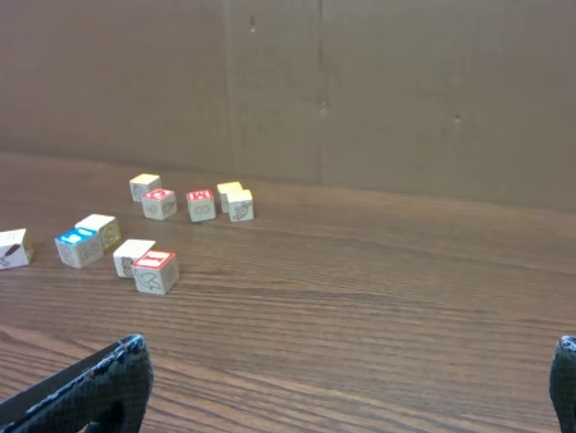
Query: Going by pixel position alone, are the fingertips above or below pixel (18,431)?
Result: above
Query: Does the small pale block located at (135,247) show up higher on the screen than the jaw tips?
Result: yes
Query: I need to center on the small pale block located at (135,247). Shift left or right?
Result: left
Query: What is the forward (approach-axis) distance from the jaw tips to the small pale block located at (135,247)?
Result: 29.3 centimetres
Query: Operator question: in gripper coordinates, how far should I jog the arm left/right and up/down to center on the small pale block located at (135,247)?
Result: left by 21.9 centimetres, then down by 14.1 centimetres
